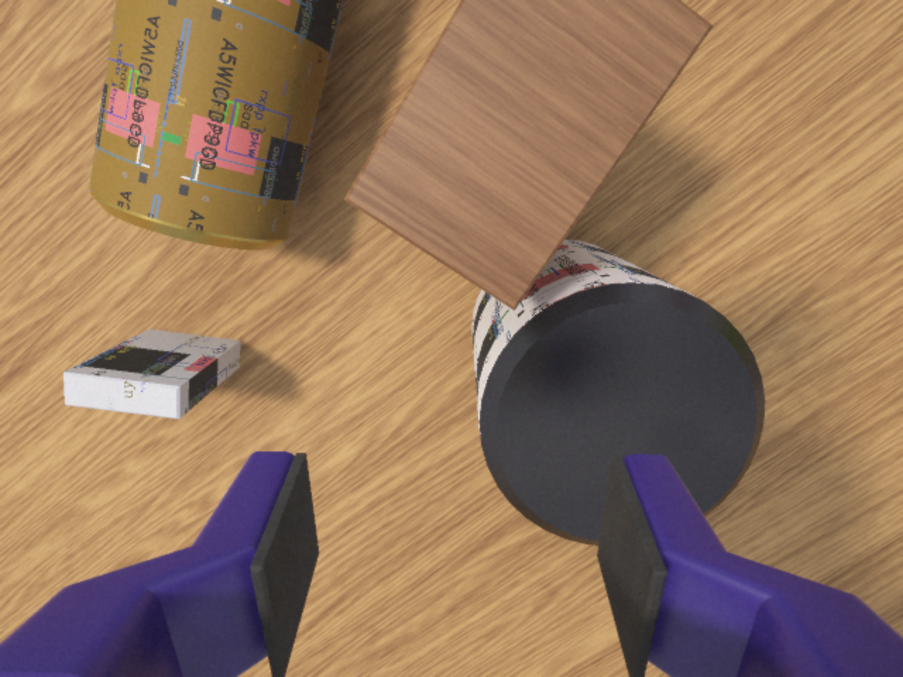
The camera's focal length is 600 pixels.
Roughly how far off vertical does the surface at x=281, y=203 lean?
around 16 degrees
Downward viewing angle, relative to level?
around 75 degrees
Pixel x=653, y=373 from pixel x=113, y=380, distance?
around 0.175 meters
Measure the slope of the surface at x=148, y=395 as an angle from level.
around 0 degrees
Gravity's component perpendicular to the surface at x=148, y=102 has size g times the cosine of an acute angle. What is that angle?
around 11 degrees
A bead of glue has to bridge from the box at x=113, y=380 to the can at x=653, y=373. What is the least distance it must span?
around 0.101 meters
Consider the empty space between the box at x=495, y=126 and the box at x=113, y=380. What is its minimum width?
around 0.096 meters
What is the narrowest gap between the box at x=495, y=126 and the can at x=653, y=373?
around 0.008 meters
